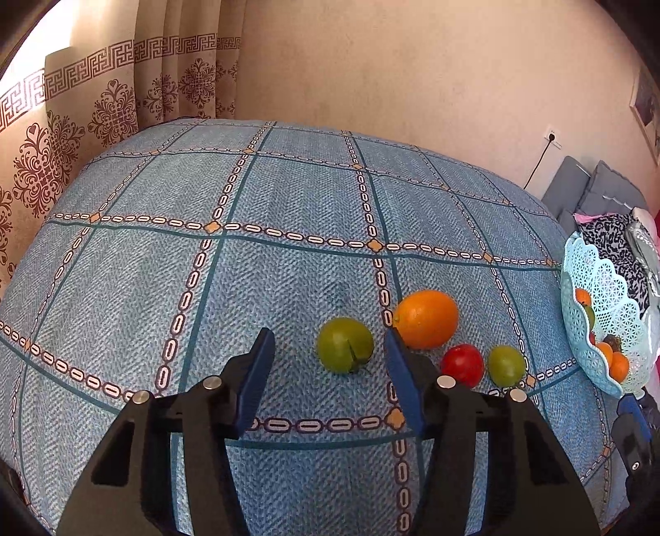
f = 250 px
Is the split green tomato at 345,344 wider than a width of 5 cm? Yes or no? No.
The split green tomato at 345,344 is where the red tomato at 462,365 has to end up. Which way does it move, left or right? left
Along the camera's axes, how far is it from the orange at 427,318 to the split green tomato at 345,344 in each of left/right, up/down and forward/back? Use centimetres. 5 to the left, 1 down, 1 back
